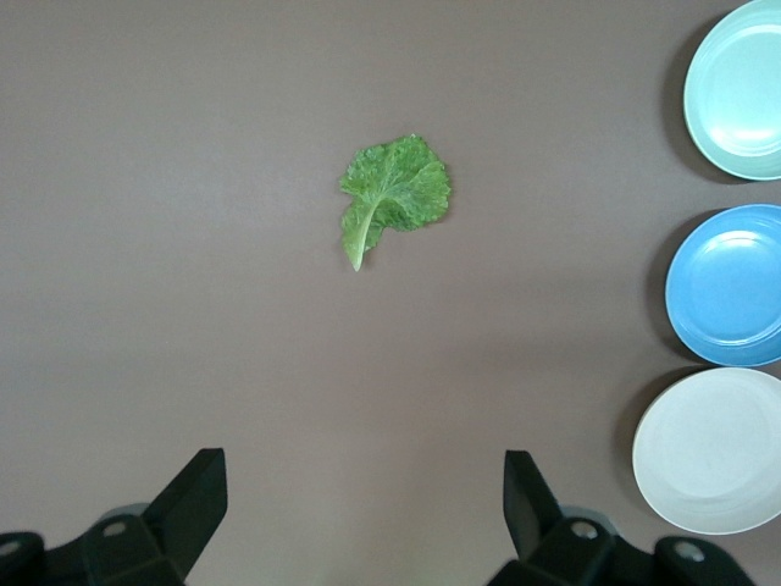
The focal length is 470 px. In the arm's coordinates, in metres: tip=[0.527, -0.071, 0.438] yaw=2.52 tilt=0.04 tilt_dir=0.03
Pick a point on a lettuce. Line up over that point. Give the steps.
Lettuce: at (397, 182)
Spot straight below the gripper: (398, 307)
Offset right in the image ≈ 0.002 m
Offset up in the image ≈ 0.154 m
Image right, in the arm's axes = (cos(yaw), sin(yaw)) = (cos(2.52), sin(2.52)) = (-0.813, 0.582)
Image up, in the arm's axes = (-sin(yaw), cos(yaw)) = (-0.582, -0.813)
Move = offset right × image right + offset up × image up = 0.002 × (-0.813, 0.582) + 0.154 × (-0.582, -0.813) = (-0.091, -0.124) m
Goal = tip + move = (0.527, -0.071) + (-0.091, -0.124) = (0.436, -0.195) m
Length of the move = √((-0.091)² + (-0.124)²) = 0.154 m
Lined up to begin with (within 0.02 m)? 0.154 ≥ 0.02, so no
